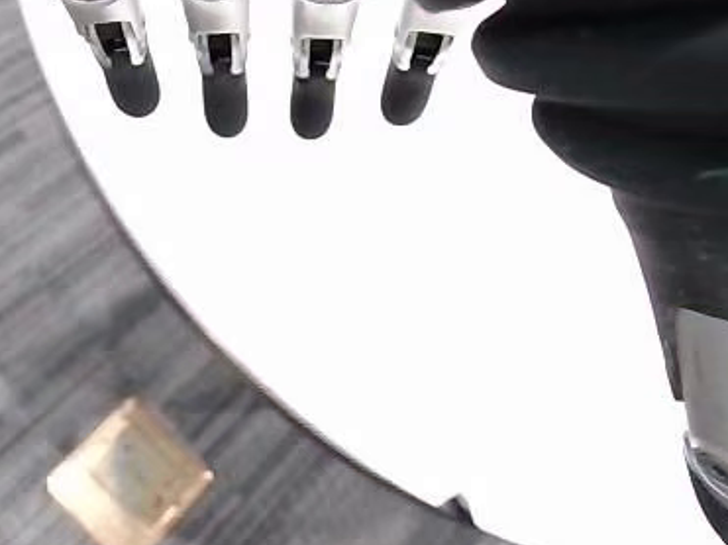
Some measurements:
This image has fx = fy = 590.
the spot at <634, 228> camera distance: 8.3 cm
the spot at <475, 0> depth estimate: 7.2 cm
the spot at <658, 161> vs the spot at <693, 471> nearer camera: the spot at <658, 161>
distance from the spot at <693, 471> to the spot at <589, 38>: 7.9 cm
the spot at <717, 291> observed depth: 7.9 cm
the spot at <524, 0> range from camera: 7.1 cm
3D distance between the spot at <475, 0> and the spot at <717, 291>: 4.6 cm
